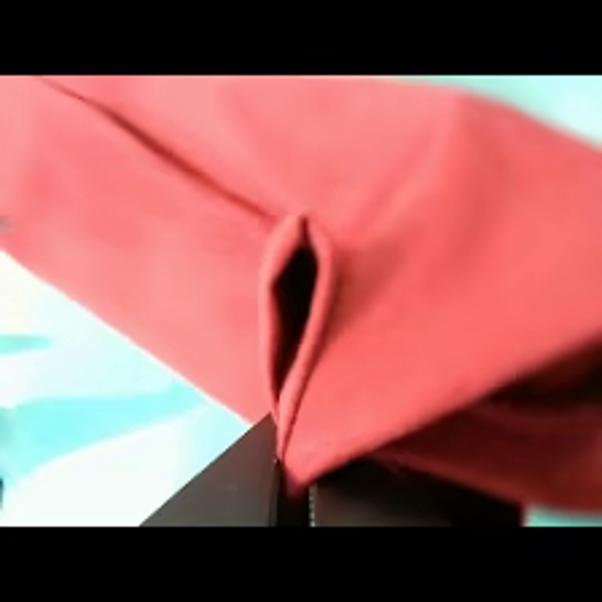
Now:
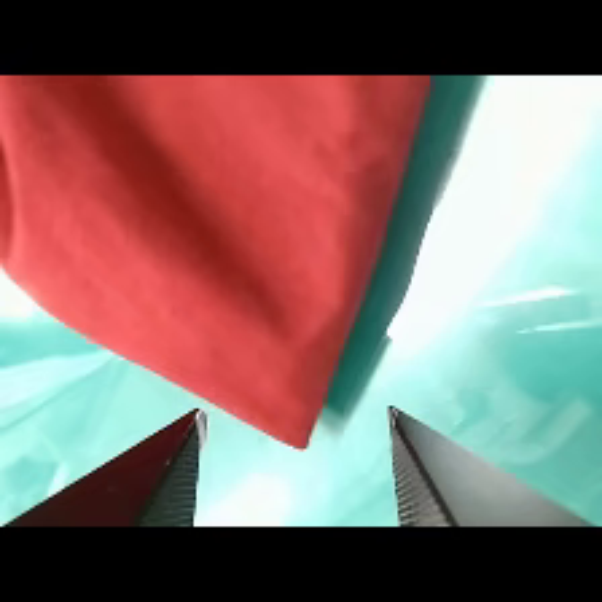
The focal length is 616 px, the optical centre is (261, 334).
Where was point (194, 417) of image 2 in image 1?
on the gripper
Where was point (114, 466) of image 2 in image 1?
on the gripper
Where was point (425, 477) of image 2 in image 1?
on the gripper
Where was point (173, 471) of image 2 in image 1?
on the gripper
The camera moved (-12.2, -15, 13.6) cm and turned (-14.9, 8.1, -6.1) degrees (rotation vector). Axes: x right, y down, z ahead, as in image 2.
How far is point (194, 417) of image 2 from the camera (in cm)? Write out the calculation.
In image 1: it moves with the camera, so can't triangulate
Depth ≈ 15.9 cm
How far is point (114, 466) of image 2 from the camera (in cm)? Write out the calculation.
In image 1: it moves with the camera, so can't triangulate
Depth ≈ 12.7 cm
